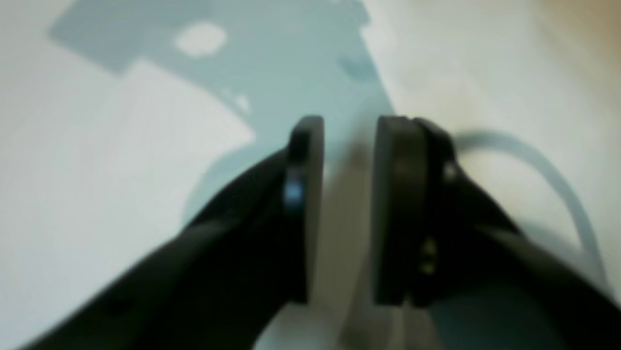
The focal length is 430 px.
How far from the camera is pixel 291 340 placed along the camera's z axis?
15.8 centimetres

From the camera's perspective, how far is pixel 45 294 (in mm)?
161

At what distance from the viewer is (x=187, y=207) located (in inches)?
6.79

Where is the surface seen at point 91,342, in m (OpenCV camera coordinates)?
(-0.027, 0.021, 0.057)

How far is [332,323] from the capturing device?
16.0cm

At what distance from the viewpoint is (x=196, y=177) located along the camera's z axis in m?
0.176

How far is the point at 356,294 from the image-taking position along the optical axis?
163 millimetres

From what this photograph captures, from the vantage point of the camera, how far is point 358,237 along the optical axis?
170 millimetres

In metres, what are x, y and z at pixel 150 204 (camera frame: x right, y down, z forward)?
(-0.059, 0.011, 0.173)

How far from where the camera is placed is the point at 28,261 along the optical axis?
0.165 m

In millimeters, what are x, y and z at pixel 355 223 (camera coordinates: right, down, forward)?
(18, 19, 171)

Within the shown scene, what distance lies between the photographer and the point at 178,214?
171 millimetres
